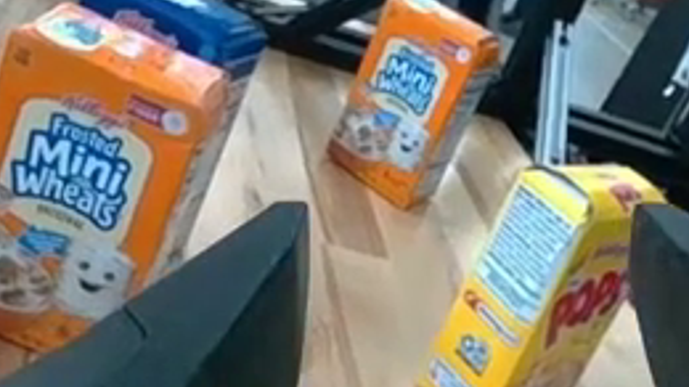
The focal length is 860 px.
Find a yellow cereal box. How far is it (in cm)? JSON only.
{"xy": [541, 295], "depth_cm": 35.8}
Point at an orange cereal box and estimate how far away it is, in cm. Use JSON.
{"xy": [430, 62], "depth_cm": 55.7}
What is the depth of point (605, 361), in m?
0.499
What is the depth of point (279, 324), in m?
0.087
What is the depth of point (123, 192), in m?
0.308
